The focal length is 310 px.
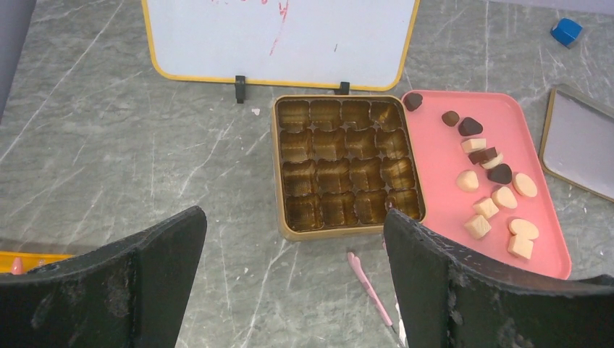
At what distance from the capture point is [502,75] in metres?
0.56

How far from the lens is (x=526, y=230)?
0.44 m

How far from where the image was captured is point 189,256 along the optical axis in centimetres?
12.9

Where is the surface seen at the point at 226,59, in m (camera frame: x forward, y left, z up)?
(0.428, 0.110, 0.160)

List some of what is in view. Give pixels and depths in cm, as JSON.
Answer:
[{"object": "box", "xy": [295, 217], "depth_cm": 40.4}]

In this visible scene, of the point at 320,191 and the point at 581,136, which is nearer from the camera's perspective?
the point at 320,191

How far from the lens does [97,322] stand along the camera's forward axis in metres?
0.07

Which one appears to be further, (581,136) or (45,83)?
(581,136)

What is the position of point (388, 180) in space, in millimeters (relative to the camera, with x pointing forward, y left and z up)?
(427, -112, -6)

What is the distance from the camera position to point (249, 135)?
17.43 inches

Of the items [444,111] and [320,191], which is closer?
[320,191]

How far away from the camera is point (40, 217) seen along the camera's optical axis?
36.7cm

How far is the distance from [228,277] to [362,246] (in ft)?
0.58

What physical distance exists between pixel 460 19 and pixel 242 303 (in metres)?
0.62

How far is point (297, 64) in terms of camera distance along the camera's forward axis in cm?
43.9

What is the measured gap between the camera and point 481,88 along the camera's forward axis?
54.1 cm

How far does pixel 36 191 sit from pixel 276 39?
1.164ft

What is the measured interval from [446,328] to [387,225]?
6.2cm
